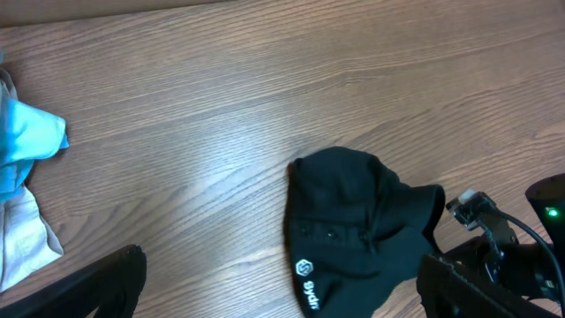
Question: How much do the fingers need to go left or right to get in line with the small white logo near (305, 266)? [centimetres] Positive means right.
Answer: +3.0

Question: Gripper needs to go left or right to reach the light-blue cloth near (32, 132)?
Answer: left

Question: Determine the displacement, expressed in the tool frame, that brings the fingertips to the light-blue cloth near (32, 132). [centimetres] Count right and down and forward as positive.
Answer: -26.7, +3.5, +21.2

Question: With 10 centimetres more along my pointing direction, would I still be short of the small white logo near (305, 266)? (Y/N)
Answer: Y

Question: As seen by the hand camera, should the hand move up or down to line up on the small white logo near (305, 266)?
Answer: down

